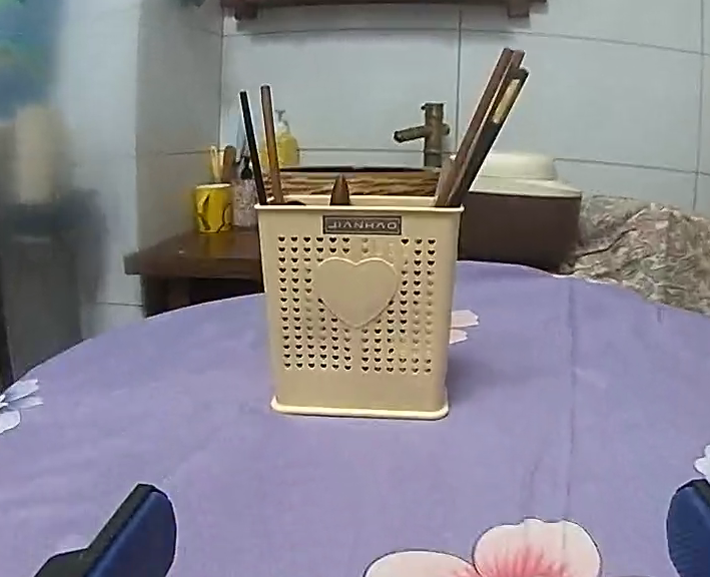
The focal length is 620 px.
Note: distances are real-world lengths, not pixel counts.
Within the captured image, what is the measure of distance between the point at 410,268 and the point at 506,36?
113.5cm

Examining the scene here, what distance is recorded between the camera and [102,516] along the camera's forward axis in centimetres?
31.7

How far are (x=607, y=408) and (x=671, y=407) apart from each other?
0.057 m

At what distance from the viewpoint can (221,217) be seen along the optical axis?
1389mm

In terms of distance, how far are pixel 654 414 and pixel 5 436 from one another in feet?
1.641

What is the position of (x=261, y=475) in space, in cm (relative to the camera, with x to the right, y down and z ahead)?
(-6.0, 11.5, 37.0)

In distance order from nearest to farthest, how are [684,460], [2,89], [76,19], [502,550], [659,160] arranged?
[502,550] < [684,460] < [2,89] < [76,19] < [659,160]

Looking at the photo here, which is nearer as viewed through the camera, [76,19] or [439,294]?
[439,294]

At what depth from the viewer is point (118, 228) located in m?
1.189

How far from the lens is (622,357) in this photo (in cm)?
55.6

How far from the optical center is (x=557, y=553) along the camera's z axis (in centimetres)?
28.6

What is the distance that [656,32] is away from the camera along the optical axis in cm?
126.1

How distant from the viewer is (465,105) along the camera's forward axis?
139.8 cm

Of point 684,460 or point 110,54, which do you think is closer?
point 684,460

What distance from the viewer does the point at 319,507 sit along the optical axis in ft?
1.108

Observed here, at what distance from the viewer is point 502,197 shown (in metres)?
0.937

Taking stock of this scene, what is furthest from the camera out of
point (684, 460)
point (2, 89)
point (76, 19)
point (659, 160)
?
point (659, 160)

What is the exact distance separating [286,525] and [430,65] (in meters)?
1.276

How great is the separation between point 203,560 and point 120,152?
103.5 cm

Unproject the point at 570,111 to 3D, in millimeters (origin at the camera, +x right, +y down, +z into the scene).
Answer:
(500, -423, 1352)

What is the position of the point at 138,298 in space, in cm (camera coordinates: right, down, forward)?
(-44.6, 1.7, 121.4)

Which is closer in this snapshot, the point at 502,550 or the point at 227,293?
the point at 502,550

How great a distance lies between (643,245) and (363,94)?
787mm
